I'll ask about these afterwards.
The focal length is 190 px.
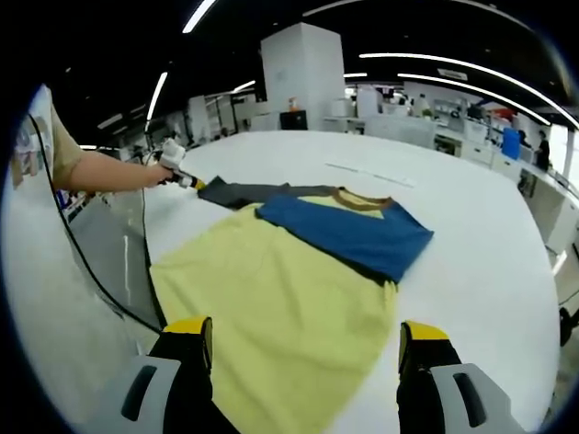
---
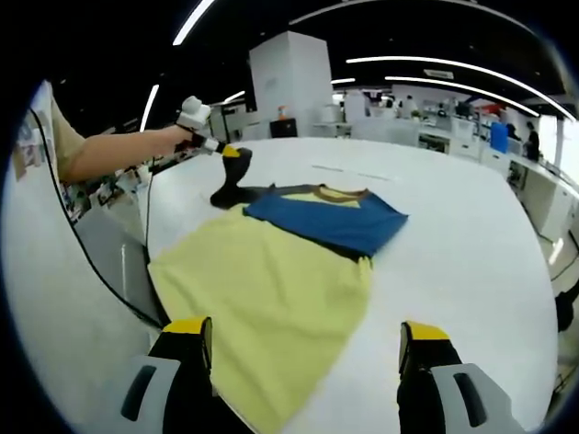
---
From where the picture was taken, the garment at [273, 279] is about 24 centimetres away.
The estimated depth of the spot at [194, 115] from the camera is 36 centimetres.
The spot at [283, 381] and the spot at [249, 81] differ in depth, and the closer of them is the spot at [283, 381].
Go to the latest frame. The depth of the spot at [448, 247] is 22 centimetres.
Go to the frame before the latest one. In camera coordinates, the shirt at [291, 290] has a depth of 22 centimetres.
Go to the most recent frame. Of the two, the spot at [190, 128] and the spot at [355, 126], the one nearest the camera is the spot at [190, 128].
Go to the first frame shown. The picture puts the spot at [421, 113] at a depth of 369 centimetres.
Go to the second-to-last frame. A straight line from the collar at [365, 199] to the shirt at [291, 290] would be 25 centimetres long.
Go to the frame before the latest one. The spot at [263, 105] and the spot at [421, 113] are 396 centimetres apart.
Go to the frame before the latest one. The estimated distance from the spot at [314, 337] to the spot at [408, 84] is 695 centimetres.
